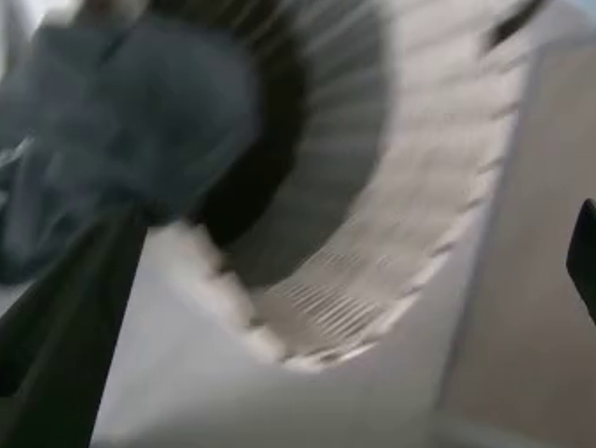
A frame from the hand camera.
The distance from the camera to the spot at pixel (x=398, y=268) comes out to 0.428 metres.
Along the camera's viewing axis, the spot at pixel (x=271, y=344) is 0.365 metres out.
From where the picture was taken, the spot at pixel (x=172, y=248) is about 0.328 metres away.
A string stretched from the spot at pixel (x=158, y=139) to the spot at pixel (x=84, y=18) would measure 0.077 metres.
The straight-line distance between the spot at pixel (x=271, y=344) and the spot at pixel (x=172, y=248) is 0.091 metres.
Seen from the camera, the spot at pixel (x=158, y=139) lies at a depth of 0.267 metres.
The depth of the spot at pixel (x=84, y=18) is 0.285 metres.
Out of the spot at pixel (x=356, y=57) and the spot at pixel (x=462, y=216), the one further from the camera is the spot at pixel (x=356, y=57).
